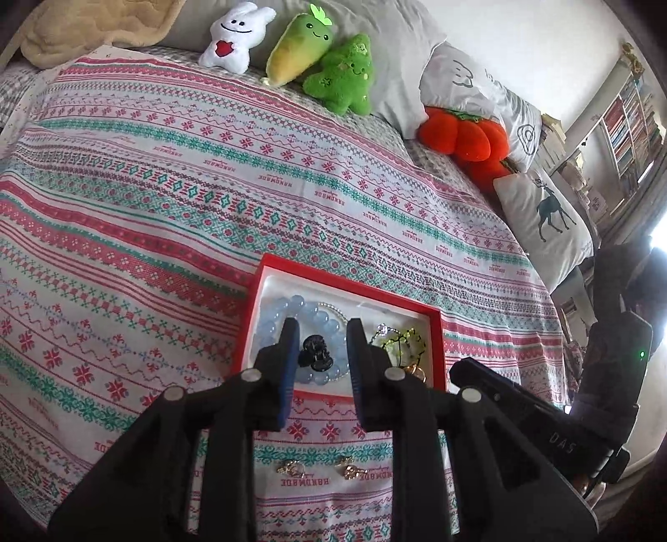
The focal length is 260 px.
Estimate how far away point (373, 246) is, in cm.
30.5
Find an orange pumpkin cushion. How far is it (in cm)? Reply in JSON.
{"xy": [463, 138], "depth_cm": 59.4}
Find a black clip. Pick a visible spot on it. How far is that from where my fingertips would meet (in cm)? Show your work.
Where the fingertips would meet: at (321, 329), depth ≈ 13.1 cm
Black clip: at (315, 355), depth ≈ 16.2 cm
Ahead = object depth - fingertip depth = 16.2 - 13.1 = 3.1 cm
Right of the fingertips ≈ -0.4 cm
Down from the fingertips ≈ 2.6 cm
Distance = sqrt(ahead^2 + right^2 + down^2) = sqrt(3.1^2 + (-0.4)^2 + 2.6^2) = 4.1 cm
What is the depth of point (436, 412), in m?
0.063
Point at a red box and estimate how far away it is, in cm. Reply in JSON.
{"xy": [350, 288], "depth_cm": 20.6}
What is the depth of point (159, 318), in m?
0.162
